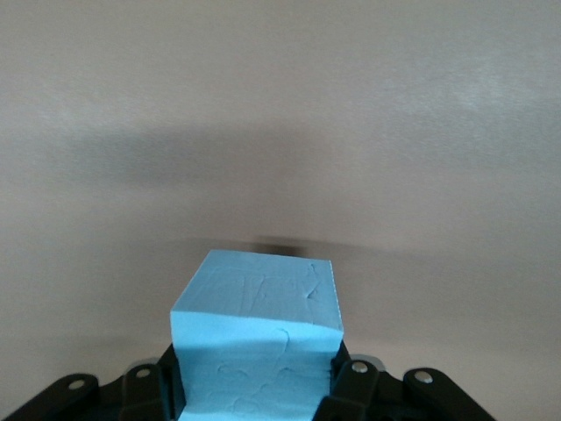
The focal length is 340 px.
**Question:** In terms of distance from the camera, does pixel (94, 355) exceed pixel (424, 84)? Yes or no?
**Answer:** yes

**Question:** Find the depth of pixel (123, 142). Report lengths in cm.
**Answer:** The depth of pixel (123, 142) is 19.5 cm.

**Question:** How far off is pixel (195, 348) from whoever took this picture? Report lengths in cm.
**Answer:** In camera coordinates, pixel (195, 348) has a depth of 11.9 cm.

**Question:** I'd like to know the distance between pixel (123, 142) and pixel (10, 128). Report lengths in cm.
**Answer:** Straight-line distance, pixel (123, 142) to pixel (10, 128): 6.9 cm.

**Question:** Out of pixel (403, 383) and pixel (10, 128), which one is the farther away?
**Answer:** Between pixel (10, 128) and pixel (403, 383), the one that lies farther from the camera is pixel (10, 128).

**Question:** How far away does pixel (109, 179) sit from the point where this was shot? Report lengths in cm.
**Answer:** The camera's distance to pixel (109, 179) comes out to 20.1 cm.

